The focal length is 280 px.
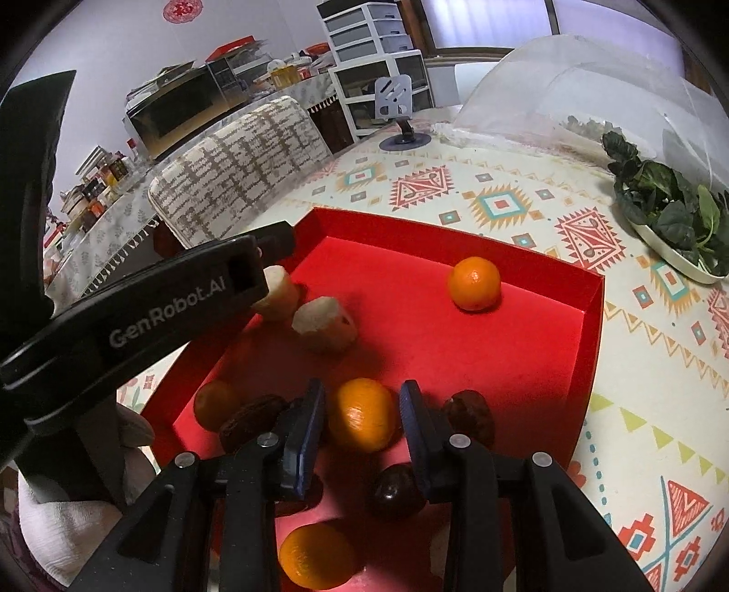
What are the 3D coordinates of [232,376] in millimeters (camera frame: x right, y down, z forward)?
(-93, 45, 186)

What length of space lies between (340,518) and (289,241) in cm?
14.1

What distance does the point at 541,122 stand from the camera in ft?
0.80

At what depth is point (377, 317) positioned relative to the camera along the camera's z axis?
0.18 metres

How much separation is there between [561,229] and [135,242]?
1182mm

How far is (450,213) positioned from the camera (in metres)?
0.23

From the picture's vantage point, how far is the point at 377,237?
0.21 meters

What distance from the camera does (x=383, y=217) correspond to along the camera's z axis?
19.1cm

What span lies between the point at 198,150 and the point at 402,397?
1.815ft

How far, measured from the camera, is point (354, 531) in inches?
4.24

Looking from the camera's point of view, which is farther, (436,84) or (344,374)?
(436,84)

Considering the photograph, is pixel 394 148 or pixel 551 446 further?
pixel 394 148

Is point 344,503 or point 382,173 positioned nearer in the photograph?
point 344,503

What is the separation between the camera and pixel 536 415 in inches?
4.56

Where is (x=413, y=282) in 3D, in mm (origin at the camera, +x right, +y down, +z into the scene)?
(36, -22, 189)

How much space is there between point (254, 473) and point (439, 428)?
59 mm

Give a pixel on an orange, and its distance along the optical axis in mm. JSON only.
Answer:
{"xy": [362, 419], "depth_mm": 108}

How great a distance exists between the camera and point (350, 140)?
52.71 inches
